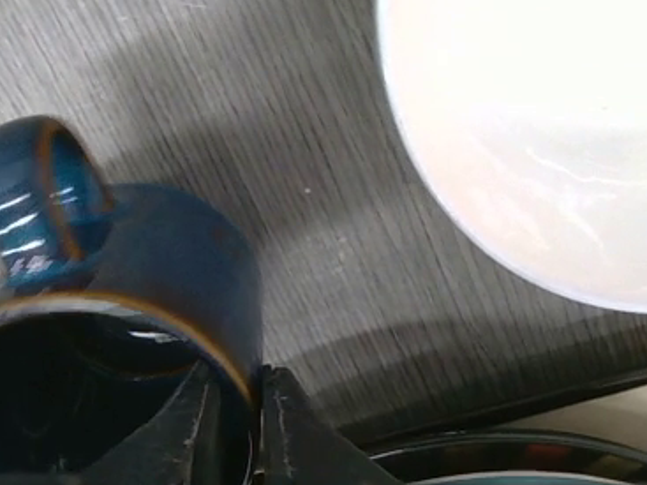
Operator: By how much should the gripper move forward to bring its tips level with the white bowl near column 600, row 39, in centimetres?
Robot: Around 6.7 cm
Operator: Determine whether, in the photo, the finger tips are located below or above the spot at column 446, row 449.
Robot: Above
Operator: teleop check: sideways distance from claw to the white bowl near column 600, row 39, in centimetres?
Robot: Right: 8.3 cm
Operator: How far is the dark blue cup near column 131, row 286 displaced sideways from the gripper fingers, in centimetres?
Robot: Left: 1.9 cm
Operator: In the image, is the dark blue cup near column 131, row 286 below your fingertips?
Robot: No
